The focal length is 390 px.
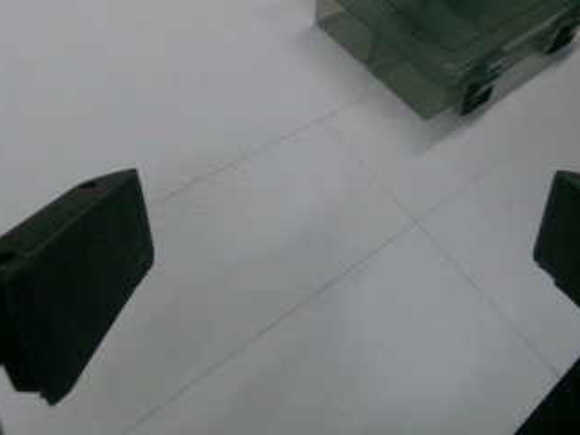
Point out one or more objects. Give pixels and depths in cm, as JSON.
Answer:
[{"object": "box", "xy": [450, 42], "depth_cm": 23.7}]

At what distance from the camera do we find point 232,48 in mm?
289

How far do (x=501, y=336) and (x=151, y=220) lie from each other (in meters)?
0.196

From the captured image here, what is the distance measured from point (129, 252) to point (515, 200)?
23.6cm

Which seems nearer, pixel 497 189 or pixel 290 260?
pixel 290 260

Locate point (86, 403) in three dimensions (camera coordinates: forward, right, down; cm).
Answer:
(17.5, -8.7, 8.0)

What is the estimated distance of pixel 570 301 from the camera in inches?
8.24

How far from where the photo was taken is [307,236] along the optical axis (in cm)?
22.0

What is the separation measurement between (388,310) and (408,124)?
0.133m

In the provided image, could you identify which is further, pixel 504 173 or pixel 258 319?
pixel 504 173

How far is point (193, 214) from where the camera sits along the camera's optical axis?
0.222m

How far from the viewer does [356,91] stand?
0.276m

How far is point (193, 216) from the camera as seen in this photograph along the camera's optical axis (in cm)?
22.1

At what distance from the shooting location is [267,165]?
24.1 centimetres

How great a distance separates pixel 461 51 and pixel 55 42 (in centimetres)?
26.9

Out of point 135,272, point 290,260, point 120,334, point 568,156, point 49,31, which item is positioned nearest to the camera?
point 135,272

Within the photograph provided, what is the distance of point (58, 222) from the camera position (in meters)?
0.069

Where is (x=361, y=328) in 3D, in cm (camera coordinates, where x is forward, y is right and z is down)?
(19.6, 3.6, 5.6)
